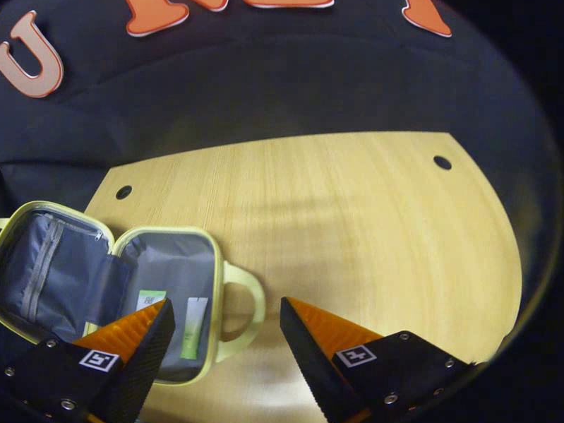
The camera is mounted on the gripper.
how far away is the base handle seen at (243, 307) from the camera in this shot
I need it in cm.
about 33.9cm

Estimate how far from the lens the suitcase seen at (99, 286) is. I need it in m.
about 0.277m

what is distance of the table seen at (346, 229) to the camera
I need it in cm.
about 41.9cm

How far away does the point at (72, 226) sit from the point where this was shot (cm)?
about 32.3cm

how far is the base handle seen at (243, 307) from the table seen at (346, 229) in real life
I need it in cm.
about 23.9cm

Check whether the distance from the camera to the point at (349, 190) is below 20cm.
no

